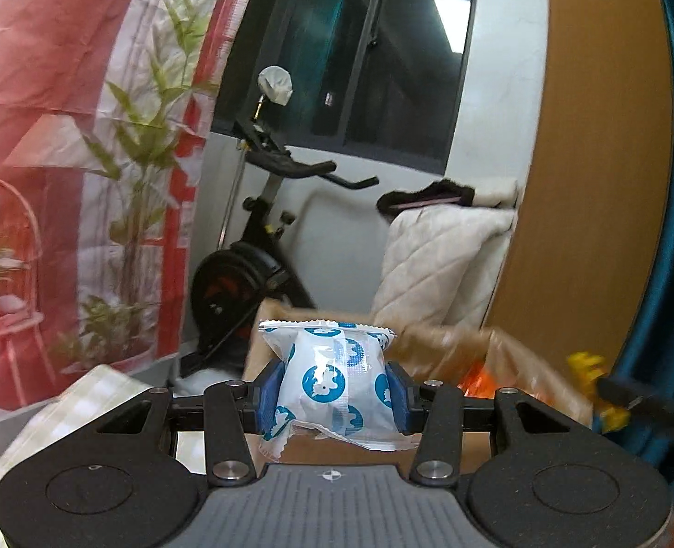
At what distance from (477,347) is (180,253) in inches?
36.09

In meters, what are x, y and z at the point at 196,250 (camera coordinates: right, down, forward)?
(-0.638, -0.110, 1.489)

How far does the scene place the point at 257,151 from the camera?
3.537 ft

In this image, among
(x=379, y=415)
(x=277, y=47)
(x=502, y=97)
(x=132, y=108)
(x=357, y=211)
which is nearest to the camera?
(x=379, y=415)

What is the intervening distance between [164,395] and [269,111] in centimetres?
180.3

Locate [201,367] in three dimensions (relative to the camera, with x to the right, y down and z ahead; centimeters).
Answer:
(-59.0, 40.6, 139.2)

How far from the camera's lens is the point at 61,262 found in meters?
0.650

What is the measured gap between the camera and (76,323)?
724 millimetres

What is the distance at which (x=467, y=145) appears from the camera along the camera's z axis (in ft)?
3.784

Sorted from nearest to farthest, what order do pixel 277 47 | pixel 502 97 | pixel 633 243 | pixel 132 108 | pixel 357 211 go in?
pixel 633 243 → pixel 132 108 → pixel 502 97 → pixel 357 211 → pixel 277 47

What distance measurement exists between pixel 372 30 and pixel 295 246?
112.9 centimetres

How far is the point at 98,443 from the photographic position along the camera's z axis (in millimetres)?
57

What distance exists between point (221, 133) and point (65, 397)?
1.305 meters

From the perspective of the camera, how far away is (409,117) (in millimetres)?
1382

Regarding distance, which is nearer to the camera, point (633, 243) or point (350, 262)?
point (633, 243)

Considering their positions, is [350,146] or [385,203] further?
[350,146]

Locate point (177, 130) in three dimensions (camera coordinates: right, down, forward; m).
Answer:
(-0.452, -0.411, 0.852)

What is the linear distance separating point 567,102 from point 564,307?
41.3 centimetres

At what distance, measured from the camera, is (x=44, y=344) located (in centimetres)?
63.6

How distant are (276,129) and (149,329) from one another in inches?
45.57

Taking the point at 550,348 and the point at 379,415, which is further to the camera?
the point at 550,348

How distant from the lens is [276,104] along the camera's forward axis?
159.3cm

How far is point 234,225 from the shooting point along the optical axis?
1572 millimetres
